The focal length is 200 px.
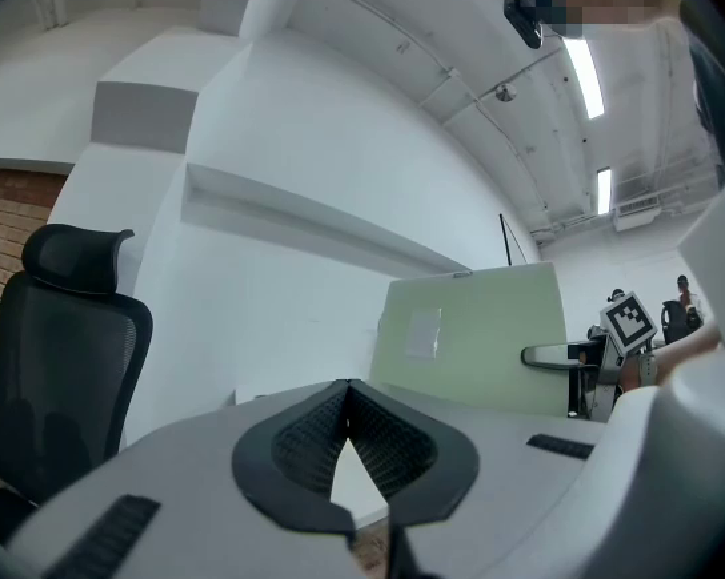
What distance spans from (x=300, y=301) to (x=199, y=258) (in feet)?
1.360

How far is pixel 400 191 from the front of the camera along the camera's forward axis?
1031mm

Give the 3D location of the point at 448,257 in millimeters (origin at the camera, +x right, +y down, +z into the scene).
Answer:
(537, -195, 1201)

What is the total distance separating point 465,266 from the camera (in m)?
1.326

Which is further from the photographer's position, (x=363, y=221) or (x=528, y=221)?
(x=528, y=221)

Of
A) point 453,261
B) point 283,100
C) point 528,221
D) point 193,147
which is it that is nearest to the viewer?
point 193,147

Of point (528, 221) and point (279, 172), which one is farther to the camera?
point (528, 221)

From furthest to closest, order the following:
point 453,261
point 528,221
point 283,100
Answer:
point 528,221 → point 453,261 → point 283,100

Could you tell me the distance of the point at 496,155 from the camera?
197.6cm

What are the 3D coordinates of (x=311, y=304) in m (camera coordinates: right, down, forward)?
(-0.210, 0.062, 0.805)

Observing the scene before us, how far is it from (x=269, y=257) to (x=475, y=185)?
2.122 m

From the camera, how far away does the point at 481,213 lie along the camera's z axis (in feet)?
5.753

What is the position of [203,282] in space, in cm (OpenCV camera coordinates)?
(-55.0, -1.7, 57.7)

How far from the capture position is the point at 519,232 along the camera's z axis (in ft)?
8.968

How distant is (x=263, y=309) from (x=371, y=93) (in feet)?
5.316

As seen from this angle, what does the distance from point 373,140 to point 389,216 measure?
1.663 feet

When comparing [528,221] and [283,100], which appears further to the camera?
[528,221]

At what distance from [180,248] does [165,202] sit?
183mm

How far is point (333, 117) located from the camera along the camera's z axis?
84.0cm

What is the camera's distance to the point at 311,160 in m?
0.726

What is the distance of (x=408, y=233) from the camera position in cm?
100.2

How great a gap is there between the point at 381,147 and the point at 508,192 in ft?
9.016

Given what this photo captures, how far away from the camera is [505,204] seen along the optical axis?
253.5cm
